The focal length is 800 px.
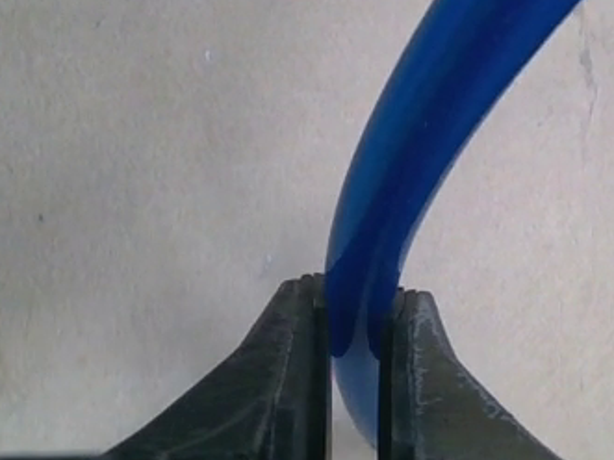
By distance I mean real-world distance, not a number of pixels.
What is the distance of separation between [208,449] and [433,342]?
4.1 cm

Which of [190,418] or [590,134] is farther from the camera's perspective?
[590,134]

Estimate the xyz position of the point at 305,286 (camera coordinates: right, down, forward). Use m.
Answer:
(0.000, 0.009, 0.134)

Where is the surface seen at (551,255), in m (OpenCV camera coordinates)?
(0.088, 0.009, 0.281)

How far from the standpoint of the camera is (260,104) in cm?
22.7

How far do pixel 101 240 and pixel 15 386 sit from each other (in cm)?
3.8

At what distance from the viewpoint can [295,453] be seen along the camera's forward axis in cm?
7.6

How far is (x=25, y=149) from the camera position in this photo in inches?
7.76

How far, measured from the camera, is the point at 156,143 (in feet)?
0.697

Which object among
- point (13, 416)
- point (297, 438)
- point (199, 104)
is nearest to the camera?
point (297, 438)

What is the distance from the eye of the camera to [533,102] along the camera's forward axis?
0.912 feet

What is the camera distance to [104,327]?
0.675 feet

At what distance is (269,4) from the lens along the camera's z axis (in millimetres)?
228

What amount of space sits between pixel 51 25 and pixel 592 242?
200mm

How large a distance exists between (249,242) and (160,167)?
3.2 cm

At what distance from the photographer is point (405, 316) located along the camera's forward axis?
0.119 meters

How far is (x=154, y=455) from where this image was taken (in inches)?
2.96

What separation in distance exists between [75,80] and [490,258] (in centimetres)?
14.3

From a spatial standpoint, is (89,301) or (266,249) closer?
(89,301)

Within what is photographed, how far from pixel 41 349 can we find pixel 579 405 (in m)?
0.187

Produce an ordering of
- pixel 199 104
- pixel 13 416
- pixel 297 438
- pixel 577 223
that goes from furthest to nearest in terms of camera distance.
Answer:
pixel 577 223 → pixel 199 104 → pixel 13 416 → pixel 297 438

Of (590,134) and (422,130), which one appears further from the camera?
(590,134)

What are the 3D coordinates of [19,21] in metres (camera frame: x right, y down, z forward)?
(-0.068, -0.050, 0.196)
